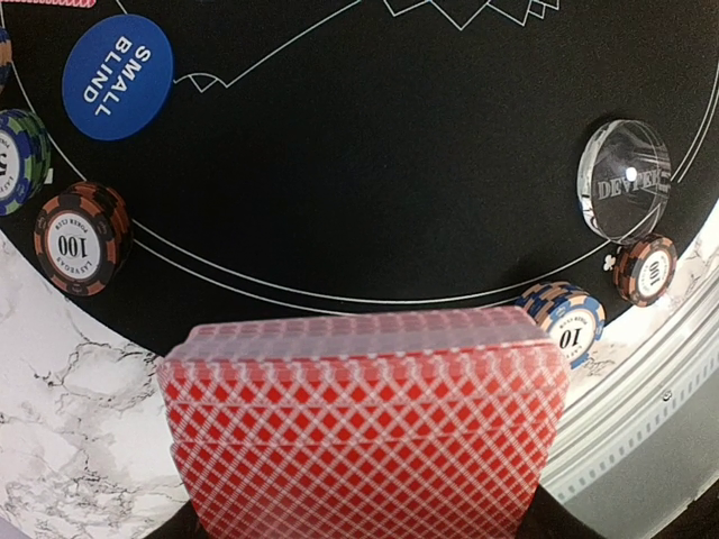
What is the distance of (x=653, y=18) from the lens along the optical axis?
0.122 meters

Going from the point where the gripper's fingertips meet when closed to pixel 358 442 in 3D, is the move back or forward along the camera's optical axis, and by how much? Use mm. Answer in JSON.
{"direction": "back", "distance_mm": 37}

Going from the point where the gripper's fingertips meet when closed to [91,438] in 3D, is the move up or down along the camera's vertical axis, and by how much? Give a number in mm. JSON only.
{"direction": "down", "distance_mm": 42}

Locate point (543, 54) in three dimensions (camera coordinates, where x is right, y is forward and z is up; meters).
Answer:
(0.073, 0.127, 0.092)

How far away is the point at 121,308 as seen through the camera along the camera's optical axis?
0.462 feet

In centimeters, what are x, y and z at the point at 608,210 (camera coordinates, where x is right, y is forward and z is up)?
(11.2, 14.9, 3.1)

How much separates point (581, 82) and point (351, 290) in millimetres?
137

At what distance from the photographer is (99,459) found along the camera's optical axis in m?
0.175

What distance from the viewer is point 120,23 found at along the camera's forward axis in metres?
0.096

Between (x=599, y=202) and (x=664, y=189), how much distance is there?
0.162ft

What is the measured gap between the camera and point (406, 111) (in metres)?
0.130

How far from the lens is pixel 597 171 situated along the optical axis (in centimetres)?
14.1

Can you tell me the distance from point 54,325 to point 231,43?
15.2 centimetres

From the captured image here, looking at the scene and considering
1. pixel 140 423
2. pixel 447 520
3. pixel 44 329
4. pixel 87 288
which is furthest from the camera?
pixel 140 423

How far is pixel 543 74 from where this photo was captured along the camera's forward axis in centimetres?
13.0

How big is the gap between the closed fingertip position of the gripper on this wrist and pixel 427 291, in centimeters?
8.5

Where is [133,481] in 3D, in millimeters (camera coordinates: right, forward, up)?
(-148, 185, -129)

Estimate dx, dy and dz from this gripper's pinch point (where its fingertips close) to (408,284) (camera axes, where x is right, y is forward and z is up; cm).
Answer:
(1.6, 6.3, 5.0)

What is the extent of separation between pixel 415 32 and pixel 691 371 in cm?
32.9

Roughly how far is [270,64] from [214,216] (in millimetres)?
60

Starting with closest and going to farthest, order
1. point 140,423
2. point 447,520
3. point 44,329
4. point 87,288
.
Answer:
1. point 447,520
2. point 87,288
3. point 44,329
4. point 140,423

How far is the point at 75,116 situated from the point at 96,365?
0.117m

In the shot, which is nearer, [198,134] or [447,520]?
[447,520]

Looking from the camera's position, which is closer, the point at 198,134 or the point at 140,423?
the point at 198,134

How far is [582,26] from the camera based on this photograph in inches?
4.83

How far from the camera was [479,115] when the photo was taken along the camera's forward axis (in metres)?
0.134
